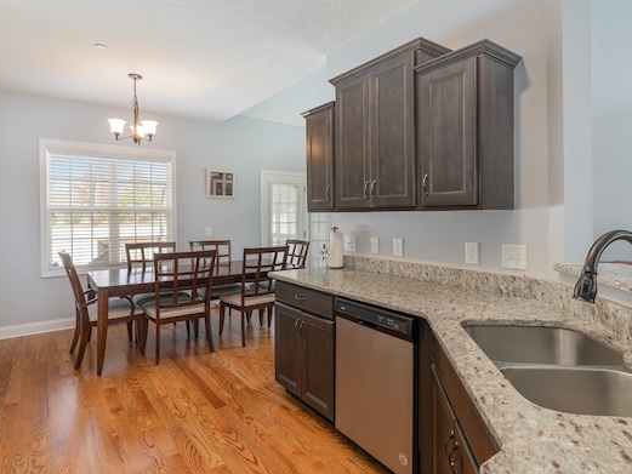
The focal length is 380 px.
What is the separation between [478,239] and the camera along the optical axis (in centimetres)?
206

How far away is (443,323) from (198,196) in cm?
448

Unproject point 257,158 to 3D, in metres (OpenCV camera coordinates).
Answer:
(-0.86, -1.19, 5.76)

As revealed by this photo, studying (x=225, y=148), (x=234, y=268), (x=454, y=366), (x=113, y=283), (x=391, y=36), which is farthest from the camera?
(x=225, y=148)

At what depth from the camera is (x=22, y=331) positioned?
4.32m

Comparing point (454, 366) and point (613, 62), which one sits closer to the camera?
point (454, 366)

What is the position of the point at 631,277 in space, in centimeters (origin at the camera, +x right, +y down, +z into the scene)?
(114, 14, 130)

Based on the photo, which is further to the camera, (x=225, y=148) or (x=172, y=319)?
(x=225, y=148)

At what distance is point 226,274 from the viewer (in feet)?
12.4

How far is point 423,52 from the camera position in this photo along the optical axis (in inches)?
76.9

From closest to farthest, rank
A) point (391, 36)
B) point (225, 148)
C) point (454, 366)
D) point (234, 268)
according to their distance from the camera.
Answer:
1. point (454, 366)
2. point (391, 36)
3. point (234, 268)
4. point (225, 148)

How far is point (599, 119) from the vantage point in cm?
289

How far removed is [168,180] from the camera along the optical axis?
16.7 feet

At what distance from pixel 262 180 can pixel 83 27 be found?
3.18 meters

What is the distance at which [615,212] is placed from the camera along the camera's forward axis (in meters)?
2.85

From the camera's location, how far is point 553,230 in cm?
172

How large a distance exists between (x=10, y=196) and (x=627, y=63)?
5838mm

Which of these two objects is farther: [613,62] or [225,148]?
[225,148]

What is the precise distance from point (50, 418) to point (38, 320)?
2332 millimetres

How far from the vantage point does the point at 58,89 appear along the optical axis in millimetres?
4085

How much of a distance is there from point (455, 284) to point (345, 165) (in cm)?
101

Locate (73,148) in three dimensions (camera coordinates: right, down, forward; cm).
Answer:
(-274, -101, 448)

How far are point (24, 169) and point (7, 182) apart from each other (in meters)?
0.21
